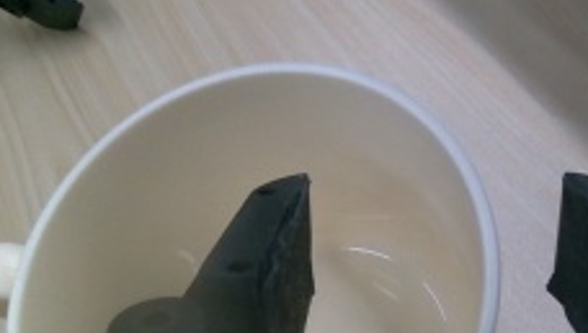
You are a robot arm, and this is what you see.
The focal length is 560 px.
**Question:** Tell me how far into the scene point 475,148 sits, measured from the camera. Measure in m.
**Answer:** 0.190

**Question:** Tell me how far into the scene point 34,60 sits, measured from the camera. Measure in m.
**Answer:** 0.271

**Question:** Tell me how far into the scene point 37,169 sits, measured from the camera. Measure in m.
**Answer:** 0.240

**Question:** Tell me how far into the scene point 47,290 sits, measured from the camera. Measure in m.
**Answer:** 0.107

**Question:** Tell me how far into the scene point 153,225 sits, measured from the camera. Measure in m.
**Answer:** 0.133

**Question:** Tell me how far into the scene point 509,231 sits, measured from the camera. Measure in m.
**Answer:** 0.173

